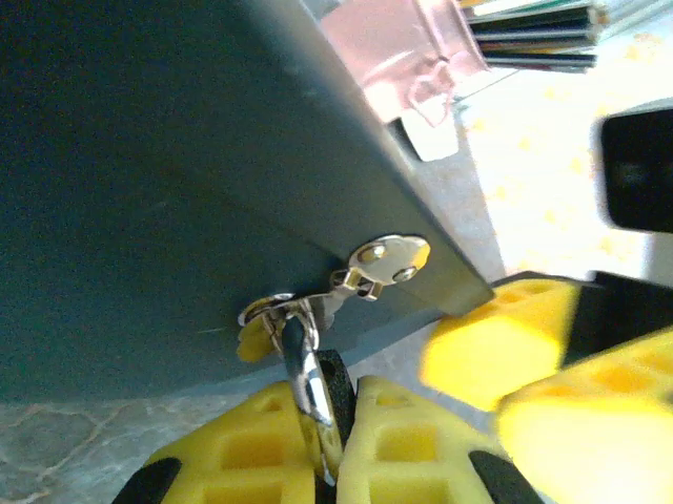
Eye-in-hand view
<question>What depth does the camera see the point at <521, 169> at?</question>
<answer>The camera is 73.2 centimeters from the point at <521, 169>.</answer>
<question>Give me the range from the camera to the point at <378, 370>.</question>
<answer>It's about 26.6 centimeters away.</answer>
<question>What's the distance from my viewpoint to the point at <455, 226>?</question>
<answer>Maybe 51.0 centimeters.</answer>
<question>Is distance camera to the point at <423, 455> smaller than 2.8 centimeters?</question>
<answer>No</answer>
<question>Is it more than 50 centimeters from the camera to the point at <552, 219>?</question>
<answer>Yes</answer>
